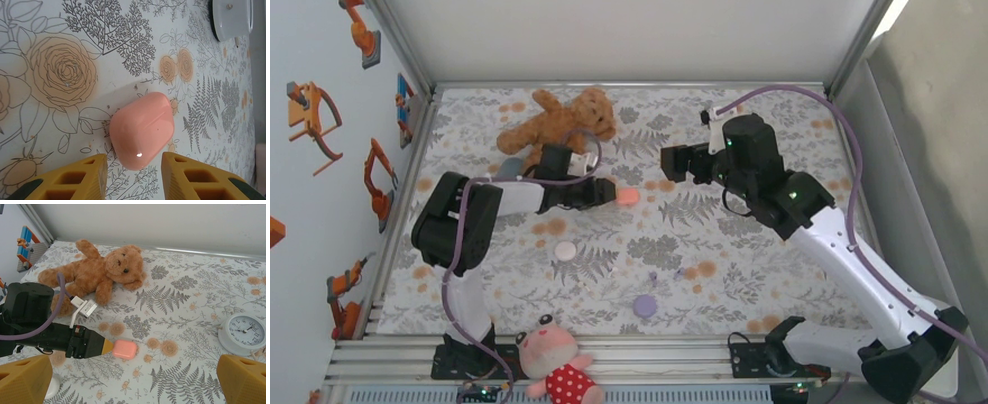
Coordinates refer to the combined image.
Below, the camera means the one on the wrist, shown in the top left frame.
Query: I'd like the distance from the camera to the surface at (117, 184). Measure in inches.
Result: 4.6 inches
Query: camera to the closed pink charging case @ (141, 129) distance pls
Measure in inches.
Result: 4.1 inches
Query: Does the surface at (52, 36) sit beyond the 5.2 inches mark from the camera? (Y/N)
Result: N
